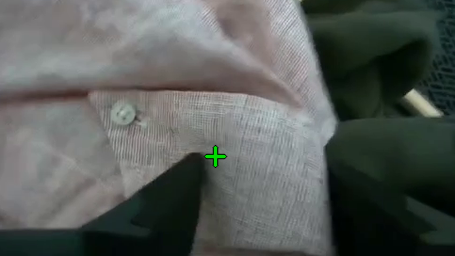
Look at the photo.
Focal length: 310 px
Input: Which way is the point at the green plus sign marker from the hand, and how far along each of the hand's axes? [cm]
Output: Left: 1.6 centimeters, then up: 1.1 centimeters, then back: 1.2 centimeters
